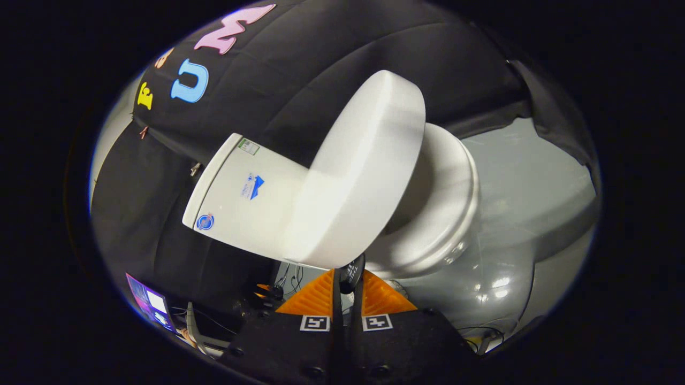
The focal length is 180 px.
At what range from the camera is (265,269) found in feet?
3.757

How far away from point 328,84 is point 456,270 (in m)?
0.755

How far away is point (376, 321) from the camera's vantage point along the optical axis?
6.8cm

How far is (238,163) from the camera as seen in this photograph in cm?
42.9

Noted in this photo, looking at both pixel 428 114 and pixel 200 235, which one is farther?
pixel 200 235

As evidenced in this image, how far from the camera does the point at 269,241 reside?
0.431 m

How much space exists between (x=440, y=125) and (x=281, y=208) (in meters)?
0.648

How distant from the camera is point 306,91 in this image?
0.508 m

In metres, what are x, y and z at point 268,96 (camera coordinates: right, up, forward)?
(-0.315, 0.473, 0.532)

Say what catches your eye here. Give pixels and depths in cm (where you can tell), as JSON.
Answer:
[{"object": "grey floor", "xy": [530, 171]}, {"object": "bowl", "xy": [481, 278], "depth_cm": 28.8}, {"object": "seat", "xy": [452, 198]}, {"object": "lit screen", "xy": [150, 305]}, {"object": "tank", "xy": [241, 187], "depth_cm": 41.8}]

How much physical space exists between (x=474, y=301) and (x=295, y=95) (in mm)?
928

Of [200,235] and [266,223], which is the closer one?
[266,223]

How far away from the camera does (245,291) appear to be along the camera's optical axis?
3.203ft

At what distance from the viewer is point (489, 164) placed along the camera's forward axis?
395 millimetres

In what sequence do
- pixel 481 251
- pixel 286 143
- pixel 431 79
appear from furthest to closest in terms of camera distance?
pixel 286 143 > pixel 431 79 > pixel 481 251

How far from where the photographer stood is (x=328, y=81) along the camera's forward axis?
0.460 metres

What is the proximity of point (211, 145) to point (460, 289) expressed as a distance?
148.4cm

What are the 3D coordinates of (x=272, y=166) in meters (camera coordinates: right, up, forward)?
(-0.229, 0.116, 0.494)
